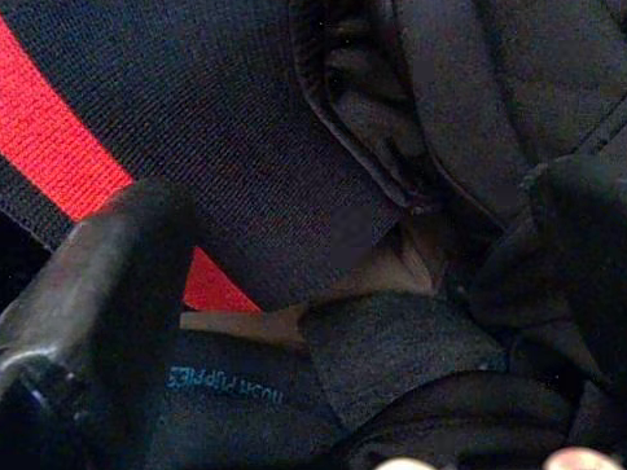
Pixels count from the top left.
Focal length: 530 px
Of the surface at (393, 152) and the surface at (192, 33), the camera is closer to the surface at (192, 33).
Of the surface at (163, 306) and the surface at (118, 114), the camera is closer to the surface at (163, 306).
The depth of the surface at (66, 5) is 92 millimetres.
